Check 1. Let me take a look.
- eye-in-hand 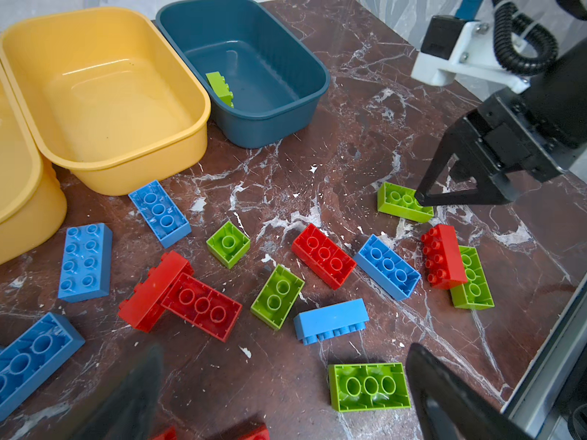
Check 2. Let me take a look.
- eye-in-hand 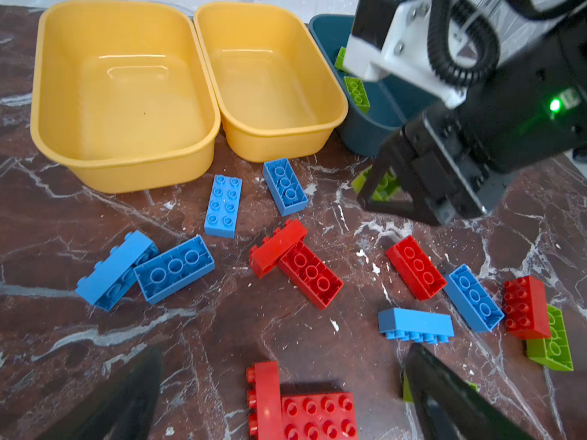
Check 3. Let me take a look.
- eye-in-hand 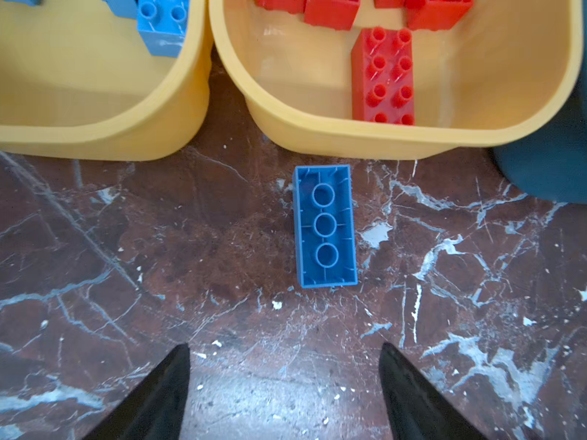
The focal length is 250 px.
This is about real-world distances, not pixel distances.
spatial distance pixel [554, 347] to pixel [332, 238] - 17 centimeters
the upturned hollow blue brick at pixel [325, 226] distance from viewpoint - 14 centimeters
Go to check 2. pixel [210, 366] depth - 22 centimeters
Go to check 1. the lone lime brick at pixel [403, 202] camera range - 32 centimeters
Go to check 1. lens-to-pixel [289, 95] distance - 39 centimeters
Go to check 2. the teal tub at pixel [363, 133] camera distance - 33 centimeters
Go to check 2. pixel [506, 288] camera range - 33 centimeters
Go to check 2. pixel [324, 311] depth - 26 centimeters
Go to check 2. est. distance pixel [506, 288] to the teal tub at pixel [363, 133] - 26 centimeters
